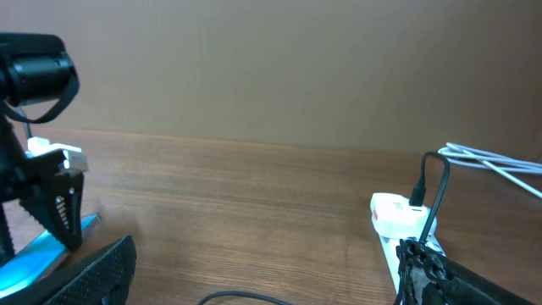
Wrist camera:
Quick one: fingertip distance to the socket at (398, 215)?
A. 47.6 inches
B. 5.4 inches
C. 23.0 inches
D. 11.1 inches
D.
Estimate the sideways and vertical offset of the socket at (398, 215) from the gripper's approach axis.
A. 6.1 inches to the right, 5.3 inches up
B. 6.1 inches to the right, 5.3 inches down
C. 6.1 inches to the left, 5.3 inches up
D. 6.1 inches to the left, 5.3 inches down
B.
